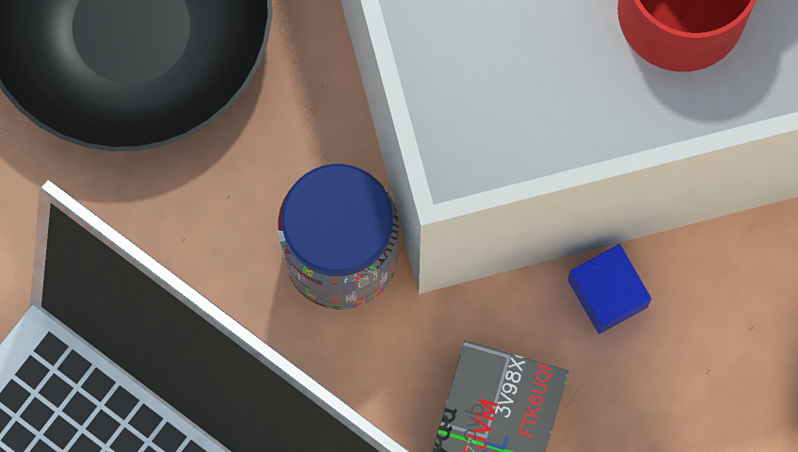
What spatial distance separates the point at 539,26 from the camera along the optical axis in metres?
1.907

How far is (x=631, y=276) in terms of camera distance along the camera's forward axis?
1.842m

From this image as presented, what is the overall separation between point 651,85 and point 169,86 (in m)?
0.312

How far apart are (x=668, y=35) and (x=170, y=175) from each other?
0.333 metres

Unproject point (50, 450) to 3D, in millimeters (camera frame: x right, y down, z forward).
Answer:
(-219, 141, 1842)

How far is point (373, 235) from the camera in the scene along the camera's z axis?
176.2cm

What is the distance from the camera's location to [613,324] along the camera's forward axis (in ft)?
6.095

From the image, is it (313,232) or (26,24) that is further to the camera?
(26,24)

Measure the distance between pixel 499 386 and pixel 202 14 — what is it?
31.3 centimetres

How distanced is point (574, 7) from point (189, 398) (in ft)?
1.189

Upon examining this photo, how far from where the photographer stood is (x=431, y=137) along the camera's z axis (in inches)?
74.49

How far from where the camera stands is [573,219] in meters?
1.763

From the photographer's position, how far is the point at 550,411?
1831 mm

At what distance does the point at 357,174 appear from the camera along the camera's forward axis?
5.804 ft

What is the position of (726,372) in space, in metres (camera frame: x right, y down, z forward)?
(0.208, 0.093, 1.864)

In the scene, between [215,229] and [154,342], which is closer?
[154,342]

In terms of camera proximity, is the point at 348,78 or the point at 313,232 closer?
the point at 313,232

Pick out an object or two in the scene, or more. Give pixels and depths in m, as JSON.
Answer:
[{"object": "block", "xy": [609, 288], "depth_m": 1.840}]
